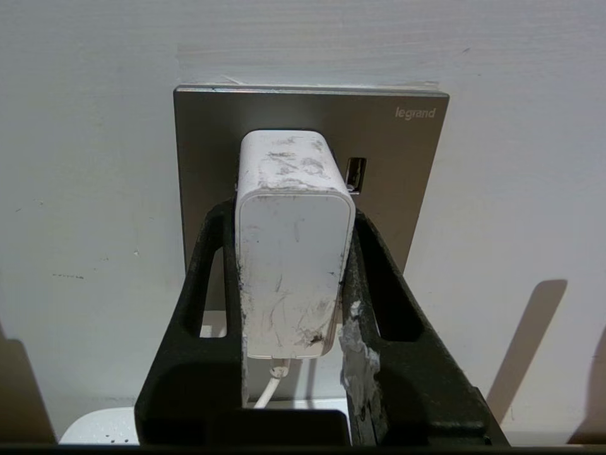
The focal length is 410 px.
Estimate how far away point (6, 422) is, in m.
0.211
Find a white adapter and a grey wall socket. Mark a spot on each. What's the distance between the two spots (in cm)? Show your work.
White adapter: at (293, 252), depth ≈ 10.8 cm
Grey wall socket: at (401, 164), depth ≈ 14.2 cm
Gap across the image ≈ 5.0 cm
Depth gap = 14.2 - 10.8 = 3.4 cm
Total distance = √(gap across the image² + depth gap²) = √(5.0² + 3.4²) = 6.0 cm
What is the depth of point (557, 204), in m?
0.158
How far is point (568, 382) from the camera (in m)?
0.206
